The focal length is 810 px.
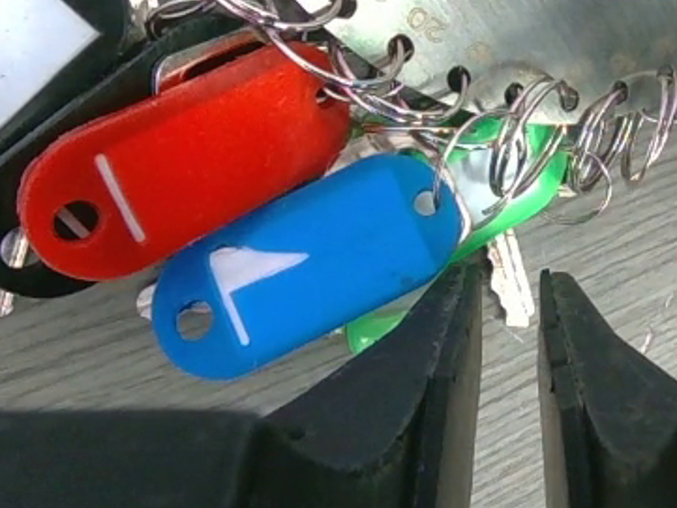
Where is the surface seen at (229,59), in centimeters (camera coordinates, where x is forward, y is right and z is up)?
(11.9, -1.5, 2.8)

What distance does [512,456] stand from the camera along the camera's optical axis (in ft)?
0.582

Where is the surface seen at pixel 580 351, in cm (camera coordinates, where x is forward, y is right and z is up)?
(9.6, 2.9, -1.2)

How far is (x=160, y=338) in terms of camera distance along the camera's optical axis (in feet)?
0.422

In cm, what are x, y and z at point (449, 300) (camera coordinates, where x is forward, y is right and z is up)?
(12.2, 1.7, -0.7)

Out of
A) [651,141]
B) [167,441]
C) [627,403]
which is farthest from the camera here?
[651,141]

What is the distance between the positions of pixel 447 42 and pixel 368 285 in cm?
4.0

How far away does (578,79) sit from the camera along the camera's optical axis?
138 millimetres

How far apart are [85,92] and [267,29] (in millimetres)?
26

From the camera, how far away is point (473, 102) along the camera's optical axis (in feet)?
0.430

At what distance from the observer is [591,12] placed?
0.445 feet

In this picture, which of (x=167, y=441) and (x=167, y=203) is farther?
(x=167, y=203)

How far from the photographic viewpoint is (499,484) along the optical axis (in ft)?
0.588

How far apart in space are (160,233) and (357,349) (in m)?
0.041

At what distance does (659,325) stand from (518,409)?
39 mm

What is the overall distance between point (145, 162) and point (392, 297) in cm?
4.1

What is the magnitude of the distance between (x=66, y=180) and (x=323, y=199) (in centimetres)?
3.4

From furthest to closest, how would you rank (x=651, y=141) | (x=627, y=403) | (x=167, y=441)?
1. (x=651, y=141)
2. (x=627, y=403)
3. (x=167, y=441)

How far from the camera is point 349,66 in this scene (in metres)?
0.123

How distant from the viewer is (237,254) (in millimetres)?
126

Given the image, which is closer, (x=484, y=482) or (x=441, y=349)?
(x=441, y=349)

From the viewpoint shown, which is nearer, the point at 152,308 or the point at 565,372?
the point at 565,372

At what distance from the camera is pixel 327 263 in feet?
0.412
